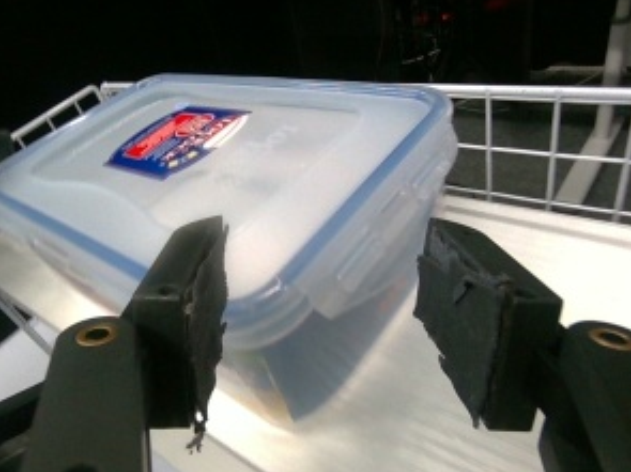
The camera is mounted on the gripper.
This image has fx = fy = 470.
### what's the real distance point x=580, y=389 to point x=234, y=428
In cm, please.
12.4cm

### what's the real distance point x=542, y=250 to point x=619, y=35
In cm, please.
150.1cm

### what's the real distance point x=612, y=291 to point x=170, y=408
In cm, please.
16.8cm

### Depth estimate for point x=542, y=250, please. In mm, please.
199mm

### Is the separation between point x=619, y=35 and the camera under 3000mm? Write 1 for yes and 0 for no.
1

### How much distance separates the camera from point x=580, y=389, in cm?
6.4cm

